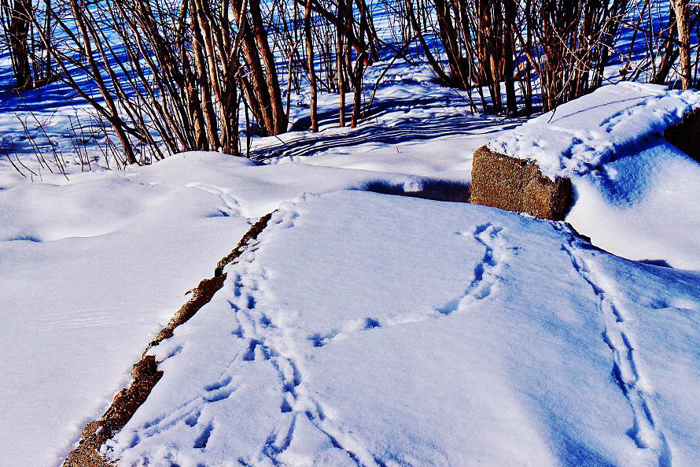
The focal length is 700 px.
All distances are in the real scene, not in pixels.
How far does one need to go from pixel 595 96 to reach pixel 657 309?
4.72ft

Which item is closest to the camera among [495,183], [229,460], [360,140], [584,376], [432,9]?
[229,460]

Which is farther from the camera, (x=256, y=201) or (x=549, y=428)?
(x=256, y=201)

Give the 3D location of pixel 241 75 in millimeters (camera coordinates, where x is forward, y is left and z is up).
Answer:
(3279, 511, 743)

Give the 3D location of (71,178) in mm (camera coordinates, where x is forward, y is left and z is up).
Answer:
(3316, 1343, 265)

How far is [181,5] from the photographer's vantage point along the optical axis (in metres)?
3.05

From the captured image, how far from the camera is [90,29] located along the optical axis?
10.3 ft

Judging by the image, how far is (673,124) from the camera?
242 centimetres

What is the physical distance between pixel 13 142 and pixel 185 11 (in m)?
2.21

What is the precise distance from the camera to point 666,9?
23.9ft

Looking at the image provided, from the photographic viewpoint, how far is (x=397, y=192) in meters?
2.54

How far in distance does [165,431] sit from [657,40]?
142 inches

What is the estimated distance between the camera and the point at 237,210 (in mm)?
2316

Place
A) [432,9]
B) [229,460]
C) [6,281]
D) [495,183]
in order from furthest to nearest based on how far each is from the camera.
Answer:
[432,9]
[495,183]
[6,281]
[229,460]

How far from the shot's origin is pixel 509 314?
137 centimetres

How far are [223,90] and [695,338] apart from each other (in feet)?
8.04

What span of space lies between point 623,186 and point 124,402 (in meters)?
1.63

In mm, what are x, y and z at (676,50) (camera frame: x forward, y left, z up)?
(3713, -1706, 958)

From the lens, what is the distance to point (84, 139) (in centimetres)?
442

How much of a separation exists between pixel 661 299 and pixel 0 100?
600 centimetres

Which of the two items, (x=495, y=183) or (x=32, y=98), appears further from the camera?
(x=32, y=98)

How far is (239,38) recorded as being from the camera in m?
3.11

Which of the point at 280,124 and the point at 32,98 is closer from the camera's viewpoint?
the point at 280,124
